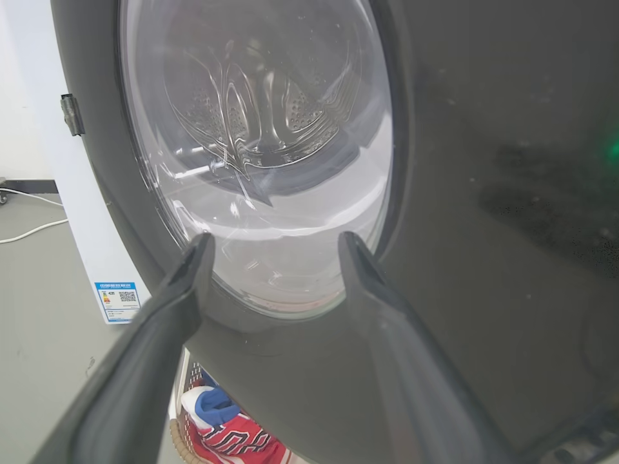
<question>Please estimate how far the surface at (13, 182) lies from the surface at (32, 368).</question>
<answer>approx 757 mm</answer>
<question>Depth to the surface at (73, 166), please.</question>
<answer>Close to 400 mm.</answer>
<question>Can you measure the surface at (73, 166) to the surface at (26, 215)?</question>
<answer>Roughly 738 mm.</answer>
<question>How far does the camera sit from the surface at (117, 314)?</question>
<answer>The camera is 582 mm from the surface at (117, 314).</answer>
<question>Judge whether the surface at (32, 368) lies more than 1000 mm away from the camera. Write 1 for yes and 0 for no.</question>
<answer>0</answer>
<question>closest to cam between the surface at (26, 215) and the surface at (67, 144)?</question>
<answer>Should be the surface at (67, 144).</answer>
